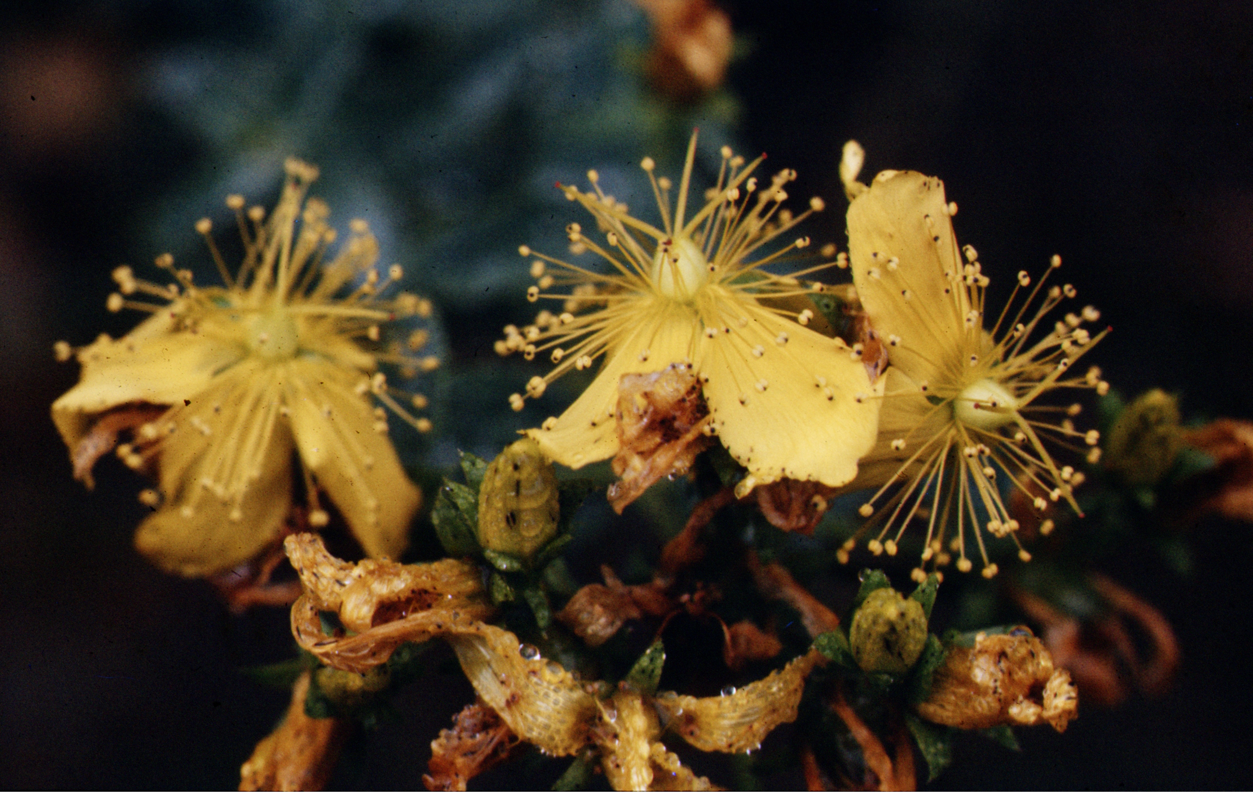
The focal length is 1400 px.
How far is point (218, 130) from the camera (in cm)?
11.3
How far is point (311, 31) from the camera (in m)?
0.111
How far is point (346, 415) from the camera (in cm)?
8.5
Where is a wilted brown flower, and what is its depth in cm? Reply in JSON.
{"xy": [1001, 685], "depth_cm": 6.9}
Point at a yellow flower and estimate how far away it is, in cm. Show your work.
Pixel: (958, 375)
Edge pixels: (909, 172), (995, 570)
Apparent size = sqrt((995 - 909)^2 + (570 - 172)^2) = 407 px
Physical size ≈ 2.2 cm
Distance = focal length * physical size / apparent size = 1400 * 2.2 / 407 = 7.6 cm
